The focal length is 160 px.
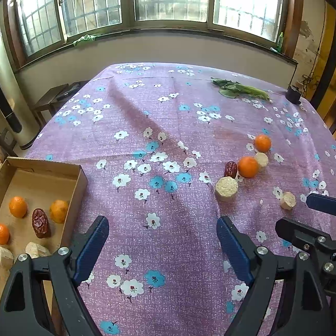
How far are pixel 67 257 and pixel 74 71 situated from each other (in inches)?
62.67

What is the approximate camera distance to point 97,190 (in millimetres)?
220

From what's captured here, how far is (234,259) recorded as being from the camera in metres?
0.08

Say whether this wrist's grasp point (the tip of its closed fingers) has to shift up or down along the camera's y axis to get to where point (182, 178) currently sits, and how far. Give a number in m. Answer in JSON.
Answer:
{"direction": "up", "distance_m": 0.025}

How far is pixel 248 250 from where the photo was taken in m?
0.07

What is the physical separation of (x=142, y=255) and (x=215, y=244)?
91 millimetres

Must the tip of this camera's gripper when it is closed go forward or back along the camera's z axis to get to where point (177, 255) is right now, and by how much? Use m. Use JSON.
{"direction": "forward", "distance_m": 0.042}

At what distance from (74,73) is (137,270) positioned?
5.226 ft

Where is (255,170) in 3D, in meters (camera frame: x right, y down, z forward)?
(0.137, 0.002, 0.221)

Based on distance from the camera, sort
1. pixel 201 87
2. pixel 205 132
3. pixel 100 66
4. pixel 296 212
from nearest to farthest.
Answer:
pixel 296 212
pixel 205 132
pixel 201 87
pixel 100 66

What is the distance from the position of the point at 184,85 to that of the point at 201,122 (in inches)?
7.37

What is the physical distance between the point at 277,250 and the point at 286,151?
0.21 meters

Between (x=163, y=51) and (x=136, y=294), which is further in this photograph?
(x=163, y=51)

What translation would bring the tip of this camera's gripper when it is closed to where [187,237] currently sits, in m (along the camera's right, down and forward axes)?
(0.028, 0.047, 0.055)

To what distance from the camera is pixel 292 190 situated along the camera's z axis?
0.22 m

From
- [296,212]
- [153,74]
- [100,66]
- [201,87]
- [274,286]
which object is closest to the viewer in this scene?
[274,286]

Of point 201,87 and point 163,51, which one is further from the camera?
point 163,51

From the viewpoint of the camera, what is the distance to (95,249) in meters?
0.08

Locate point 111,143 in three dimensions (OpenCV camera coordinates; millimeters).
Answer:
(-102, -45, 276)

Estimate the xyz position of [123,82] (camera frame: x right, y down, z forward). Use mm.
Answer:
(-135, -269, 431)

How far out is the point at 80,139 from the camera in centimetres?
28.4

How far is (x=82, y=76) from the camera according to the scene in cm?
112.7

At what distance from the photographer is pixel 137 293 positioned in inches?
5.49

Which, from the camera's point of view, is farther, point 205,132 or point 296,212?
point 205,132

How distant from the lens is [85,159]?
25.2 centimetres

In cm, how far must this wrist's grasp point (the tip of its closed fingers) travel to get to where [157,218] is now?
7.5

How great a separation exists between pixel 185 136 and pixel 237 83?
1.006 feet
